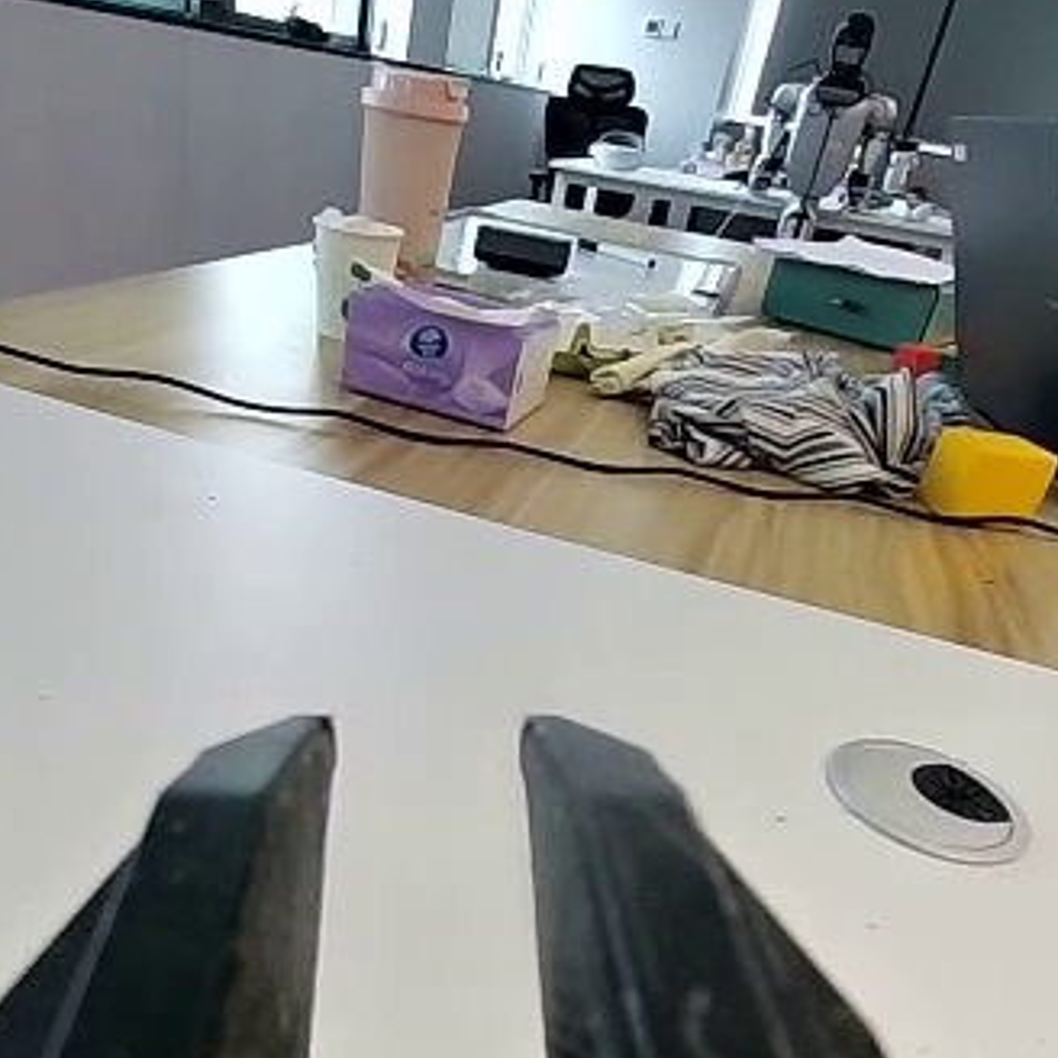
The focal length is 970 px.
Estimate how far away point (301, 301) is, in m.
0.811
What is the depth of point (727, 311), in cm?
108.6
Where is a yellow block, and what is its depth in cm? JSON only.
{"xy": [978, 475], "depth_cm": 56.6}
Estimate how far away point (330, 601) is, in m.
0.355
